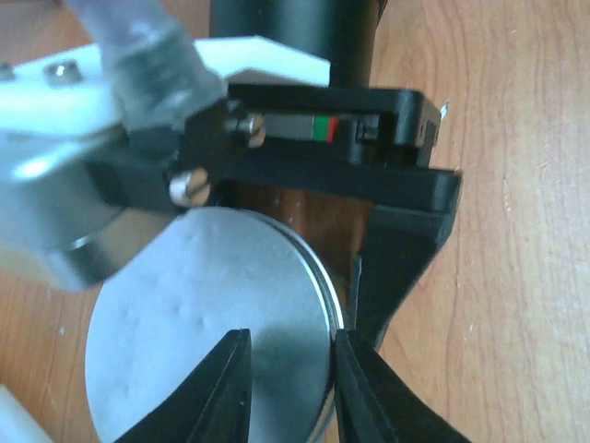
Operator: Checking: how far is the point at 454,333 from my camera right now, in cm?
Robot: 14.3 cm.
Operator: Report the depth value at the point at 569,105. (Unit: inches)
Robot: 5.8 in.
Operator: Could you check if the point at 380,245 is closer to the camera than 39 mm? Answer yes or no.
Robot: No.
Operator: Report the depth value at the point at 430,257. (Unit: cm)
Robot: 8.9 cm.
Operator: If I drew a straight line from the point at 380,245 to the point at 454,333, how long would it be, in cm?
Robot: 7.5 cm.
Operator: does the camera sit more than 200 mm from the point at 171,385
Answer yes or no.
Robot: No.
